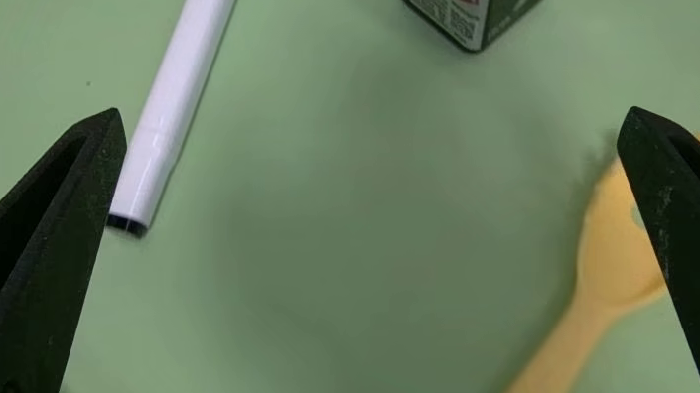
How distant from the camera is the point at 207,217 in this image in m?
0.23

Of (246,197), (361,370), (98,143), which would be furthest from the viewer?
(246,197)

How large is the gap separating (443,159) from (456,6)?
5.2 cm

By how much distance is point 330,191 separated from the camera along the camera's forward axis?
22.5 centimetres

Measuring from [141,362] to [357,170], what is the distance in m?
0.10

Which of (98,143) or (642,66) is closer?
(98,143)

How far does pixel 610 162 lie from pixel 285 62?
0.394ft

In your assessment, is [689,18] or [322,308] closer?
[322,308]

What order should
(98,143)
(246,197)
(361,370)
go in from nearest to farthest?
(98,143) → (361,370) → (246,197)

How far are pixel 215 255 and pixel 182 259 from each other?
1.2cm

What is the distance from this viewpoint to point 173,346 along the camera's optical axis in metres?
0.21

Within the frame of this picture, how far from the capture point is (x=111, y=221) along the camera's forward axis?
0.22 m

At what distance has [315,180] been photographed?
0.23 meters

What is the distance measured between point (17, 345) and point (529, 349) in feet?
0.53

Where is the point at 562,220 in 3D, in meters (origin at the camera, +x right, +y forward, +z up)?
(0.069, 0.215, -0.008)

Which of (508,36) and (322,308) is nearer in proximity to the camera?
(322,308)

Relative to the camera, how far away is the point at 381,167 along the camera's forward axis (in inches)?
8.88

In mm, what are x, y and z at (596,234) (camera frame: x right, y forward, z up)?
(76, 206, -12)

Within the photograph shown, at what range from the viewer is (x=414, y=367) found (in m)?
0.20

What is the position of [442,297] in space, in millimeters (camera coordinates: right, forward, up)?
(29, 211, -32)

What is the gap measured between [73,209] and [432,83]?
6.45 inches

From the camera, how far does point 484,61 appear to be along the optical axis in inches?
9.25

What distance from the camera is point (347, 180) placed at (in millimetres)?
225
